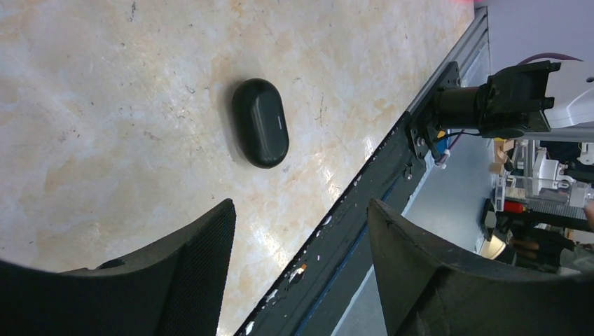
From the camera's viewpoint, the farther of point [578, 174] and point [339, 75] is point [578, 174].
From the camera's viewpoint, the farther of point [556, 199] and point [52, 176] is point [556, 199].
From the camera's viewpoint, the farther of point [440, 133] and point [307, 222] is point [440, 133].
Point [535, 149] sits 1193mm from the camera.
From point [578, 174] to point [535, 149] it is 166mm.
